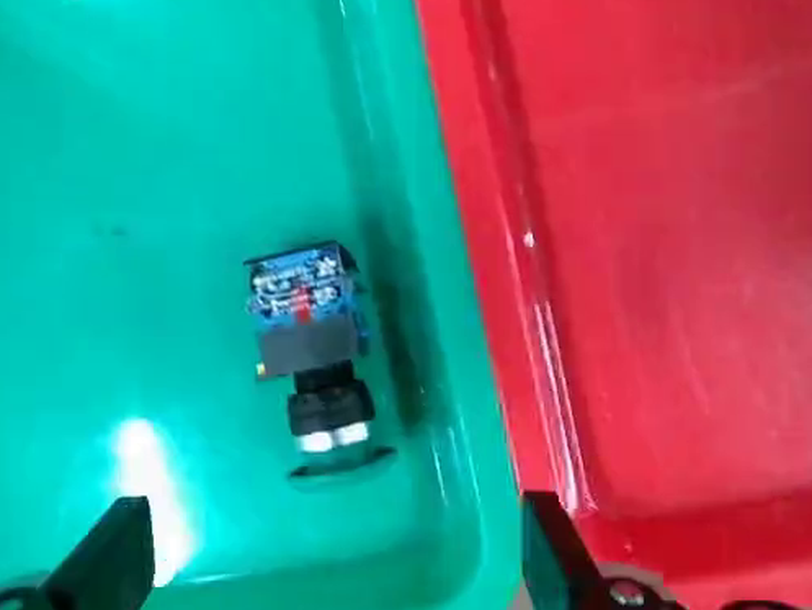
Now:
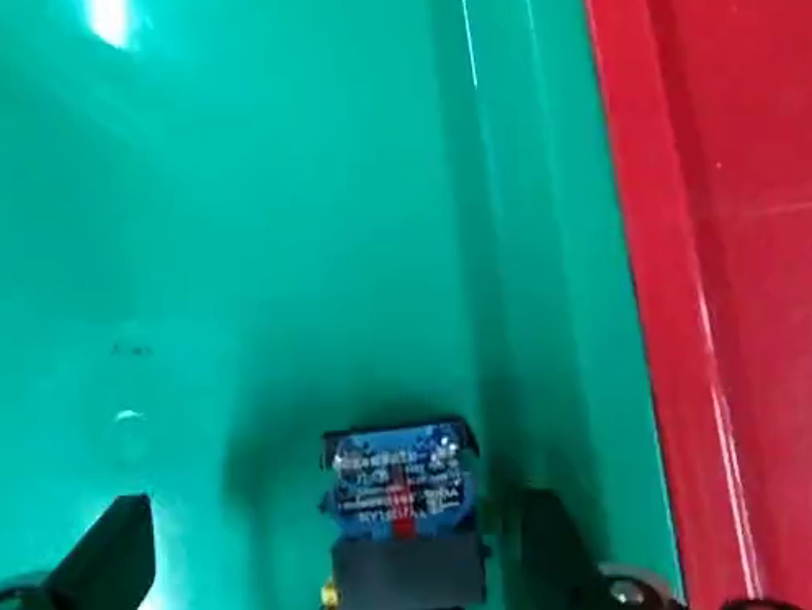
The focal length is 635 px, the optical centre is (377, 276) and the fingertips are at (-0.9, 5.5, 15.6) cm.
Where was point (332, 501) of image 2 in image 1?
[255, 305]
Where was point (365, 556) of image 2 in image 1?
[279, 337]
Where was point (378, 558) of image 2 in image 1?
[287, 337]
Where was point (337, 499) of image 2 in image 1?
[257, 304]
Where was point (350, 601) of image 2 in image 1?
[272, 366]
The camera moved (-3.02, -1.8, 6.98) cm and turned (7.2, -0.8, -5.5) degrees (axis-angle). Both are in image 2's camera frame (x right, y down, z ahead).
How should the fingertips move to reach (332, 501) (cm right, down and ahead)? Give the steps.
Match in image 1: (255, 305)
Lens distortion: small
With the camera's turn undone = (255, 305) rotated by (-7.2, 0.8, 5.5) degrees = (257, 374)
Shift in y = 374 - 501 = -127 px
Pixels from centre = 374 - 276 = 98 px
Depth = (focal length · move down - pixels from centre · move ahead) / shift = (635 · (-1.8) - 98 · 6.98) / (-127) = (-1143 - 684.04) / (-127) = -1827.04 / (-127) = 14.4 cm
Right of the camera = (x - centre x) · depth / focal length = (332 - 377) · 14.4 / 635 = -1.0 cm
Down from the camera = (y - centre y) · depth / focal length = (501 - 276) · 14.4 / 635 = 5.1 cm
From the fingertips = (right, down, depth) - fingertips = (-1.0, 5.1, 14.4) - (-0.9, 5.5, 15.6) = (-0.1, -0.4, -1.2) cm
Between the fingers? yes
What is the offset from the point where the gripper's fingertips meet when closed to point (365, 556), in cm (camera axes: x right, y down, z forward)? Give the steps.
Match in image 1: (279, 337)
Lens distortion: small
With the camera's turn undone = (279, 337) rotated by (-7.2, 0.8, 5.5) degrees = (277, 409)
Shift in y = 409 - 556 = -147 px
Pixels from centre = 409 - 276 = 133 px
Depth = (focal length · move down - pixels from centre · move ahead) / shift = (635 · (-1.8) - 133 · 6.98) / (-147) = (-1143 - 928.34) / (-147) = -2071.34 / (-147) = 14.1 cm
Right of the camera = (x - centre x) · depth / focal length = (365 - 377) · 14.1 / 635 = -0.3 cm
Down from the camera = (y - centre y) · depth / focal length = (556 - 276) · 14.1 / 635 = 6.2 cm
From the fingertips = (right, down, depth) - fingertips = (-0.3, 6.2, 14.1) - (-0.9, 5.5, 15.6) = (0.6, 0.7, -1.5) cm
Between the fingers? yes
